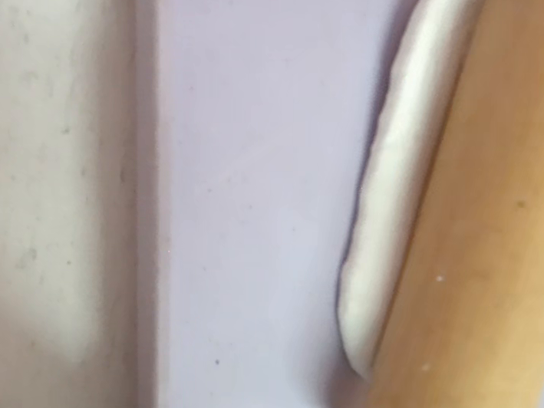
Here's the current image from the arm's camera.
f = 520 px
Point column 287, row 317 from point column 202, row 37, distance (m)?

approx. 0.056 m

In this picture, how far from the camera is point column 242, row 380 (m)?

approx. 0.106 m

the camera and point column 426, row 6 more than 0.06 m apart?

yes

how far point column 426, row 6 from point column 309, row 89
Give it in m.

approx. 0.039 m

What's the distance between point column 262, row 147 and point column 209, row 62 (m)?

approx. 0.019 m

